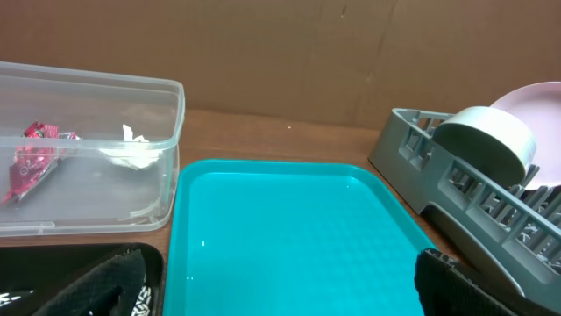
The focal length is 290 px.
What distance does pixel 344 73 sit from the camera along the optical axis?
60.1cm

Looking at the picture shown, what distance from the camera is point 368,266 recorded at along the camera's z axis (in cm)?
31.8

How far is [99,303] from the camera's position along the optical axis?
0.242 ft

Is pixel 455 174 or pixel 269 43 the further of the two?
pixel 269 43

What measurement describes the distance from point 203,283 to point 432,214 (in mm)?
328

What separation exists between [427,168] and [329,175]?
145 millimetres

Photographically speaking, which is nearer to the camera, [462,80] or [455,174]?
[455,174]

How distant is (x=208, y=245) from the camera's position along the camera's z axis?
0.976 feet

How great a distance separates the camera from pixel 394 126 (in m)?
0.492

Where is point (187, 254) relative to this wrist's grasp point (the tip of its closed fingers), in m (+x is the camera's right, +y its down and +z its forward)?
(-0.093, 0.062, 0.187)

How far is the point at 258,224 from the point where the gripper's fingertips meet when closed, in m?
0.249

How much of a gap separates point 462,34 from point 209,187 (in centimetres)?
61.1

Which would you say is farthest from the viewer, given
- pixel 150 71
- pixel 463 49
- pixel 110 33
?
pixel 463 49

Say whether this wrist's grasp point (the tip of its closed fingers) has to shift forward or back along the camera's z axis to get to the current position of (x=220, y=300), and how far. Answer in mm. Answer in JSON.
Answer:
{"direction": "forward", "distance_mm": 155}

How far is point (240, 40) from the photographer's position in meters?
0.528

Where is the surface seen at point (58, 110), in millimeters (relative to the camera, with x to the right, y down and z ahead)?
(-273, -59, 345)

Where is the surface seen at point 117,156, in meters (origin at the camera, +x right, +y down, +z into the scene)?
(-0.141, -0.002, 0.244)

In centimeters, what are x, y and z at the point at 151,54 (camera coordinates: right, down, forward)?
(-23.6, -18.8, 51.3)

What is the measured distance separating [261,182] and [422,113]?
0.334 metres

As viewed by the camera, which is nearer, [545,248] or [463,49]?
[545,248]

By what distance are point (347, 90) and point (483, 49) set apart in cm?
32.1

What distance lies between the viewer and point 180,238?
0.287 meters

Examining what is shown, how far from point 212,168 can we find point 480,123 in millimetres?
350

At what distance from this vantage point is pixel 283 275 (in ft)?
0.941

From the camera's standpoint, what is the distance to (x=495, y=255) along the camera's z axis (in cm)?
31.6

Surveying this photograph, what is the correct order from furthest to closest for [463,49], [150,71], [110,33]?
[463,49] > [150,71] > [110,33]

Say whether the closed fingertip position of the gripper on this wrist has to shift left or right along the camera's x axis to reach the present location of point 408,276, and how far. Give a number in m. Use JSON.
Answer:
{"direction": "right", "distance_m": 0.145}
